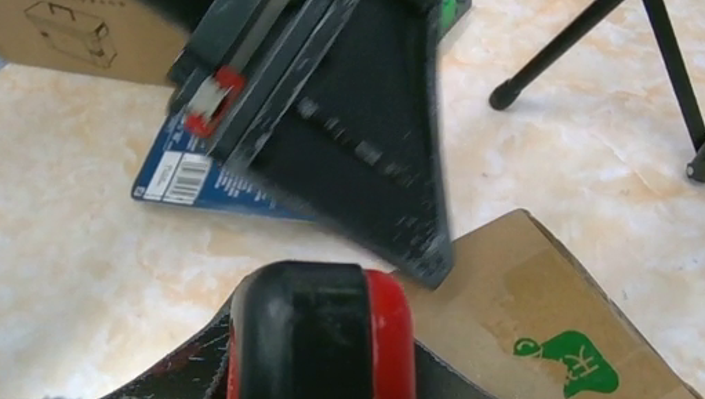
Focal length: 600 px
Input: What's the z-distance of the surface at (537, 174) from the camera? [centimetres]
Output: About 45.9 centimetres.
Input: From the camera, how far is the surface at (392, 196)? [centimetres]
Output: About 16.9 centimetres.
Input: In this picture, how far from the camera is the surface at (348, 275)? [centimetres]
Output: About 8.0 centimetres.
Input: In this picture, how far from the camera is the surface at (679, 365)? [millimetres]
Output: About 372 millimetres.
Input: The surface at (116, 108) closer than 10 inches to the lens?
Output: Nope.
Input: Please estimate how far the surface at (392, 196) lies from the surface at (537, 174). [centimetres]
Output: About 31.8 centimetres.
